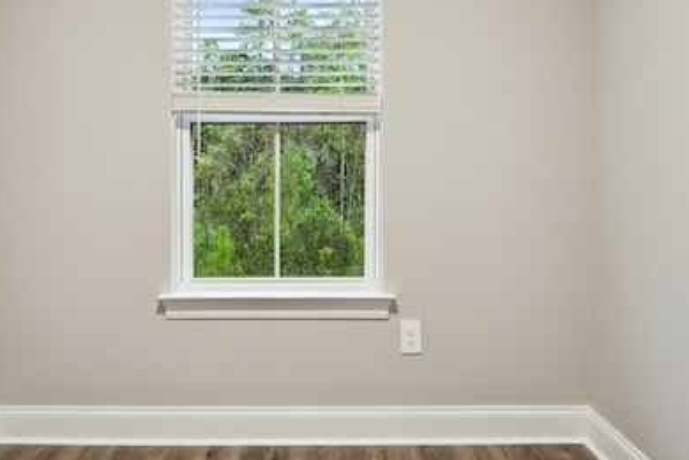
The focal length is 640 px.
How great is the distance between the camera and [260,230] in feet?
8.72

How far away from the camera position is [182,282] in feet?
8.62

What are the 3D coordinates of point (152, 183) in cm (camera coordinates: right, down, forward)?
(-77, -19, 248)

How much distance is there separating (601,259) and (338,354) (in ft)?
3.57

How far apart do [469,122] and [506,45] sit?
0.34 m

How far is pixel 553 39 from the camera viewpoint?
2550 mm

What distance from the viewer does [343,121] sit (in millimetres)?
2607

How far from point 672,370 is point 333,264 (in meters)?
1.24

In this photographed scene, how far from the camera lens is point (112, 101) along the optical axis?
2440 mm

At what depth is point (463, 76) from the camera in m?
2.54

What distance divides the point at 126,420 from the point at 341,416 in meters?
0.86

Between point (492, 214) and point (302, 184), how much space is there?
0.77 m

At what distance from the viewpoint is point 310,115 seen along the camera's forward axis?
257 centimetres

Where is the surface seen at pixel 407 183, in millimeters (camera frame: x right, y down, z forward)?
(246, -191, 2571)

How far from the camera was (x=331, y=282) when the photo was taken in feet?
8.82

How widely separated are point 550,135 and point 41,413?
90.9 inches

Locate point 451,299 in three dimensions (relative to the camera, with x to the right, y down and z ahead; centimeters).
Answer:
(42, 27, 263)

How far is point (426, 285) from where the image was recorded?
2.62 m
